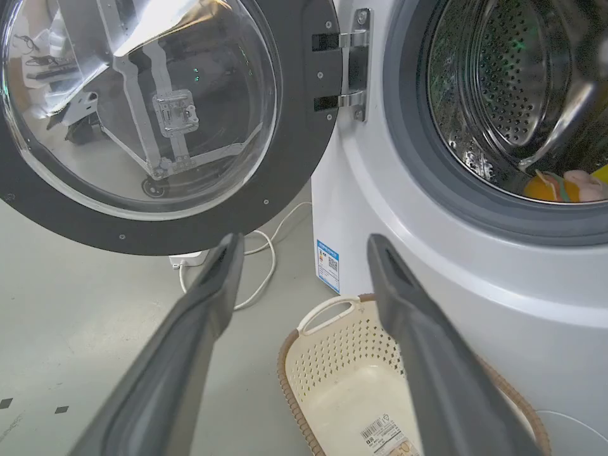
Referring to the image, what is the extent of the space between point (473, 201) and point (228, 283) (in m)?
0.37

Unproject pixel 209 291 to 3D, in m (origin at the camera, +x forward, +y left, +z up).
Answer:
(0.083, 0.026, -0.017)

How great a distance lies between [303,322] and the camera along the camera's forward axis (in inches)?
18.10

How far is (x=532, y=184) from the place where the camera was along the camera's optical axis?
1.665 feet

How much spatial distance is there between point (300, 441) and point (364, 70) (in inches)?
21.68

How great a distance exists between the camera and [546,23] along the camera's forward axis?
52.5 cm

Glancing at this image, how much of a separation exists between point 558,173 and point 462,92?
250 millimetres

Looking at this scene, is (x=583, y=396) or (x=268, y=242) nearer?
(x=583, y=396)

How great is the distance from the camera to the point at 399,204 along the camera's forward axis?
18.27 inches

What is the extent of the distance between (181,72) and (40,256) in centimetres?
94.5

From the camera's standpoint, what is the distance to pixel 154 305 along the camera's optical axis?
727mm

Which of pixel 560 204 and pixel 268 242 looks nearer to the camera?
pixel 560 204

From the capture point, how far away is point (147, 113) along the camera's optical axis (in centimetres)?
32.6

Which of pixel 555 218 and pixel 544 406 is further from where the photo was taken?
pixel 544 406

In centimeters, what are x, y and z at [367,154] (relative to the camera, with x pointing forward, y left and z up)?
(47.7, -9.6, 11.3)

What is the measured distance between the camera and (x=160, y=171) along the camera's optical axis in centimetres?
35.9

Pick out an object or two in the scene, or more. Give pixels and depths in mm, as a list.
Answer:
- machine (463, 304): 417 mm
- door (299, 159): 445 mm

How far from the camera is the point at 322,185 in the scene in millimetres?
570
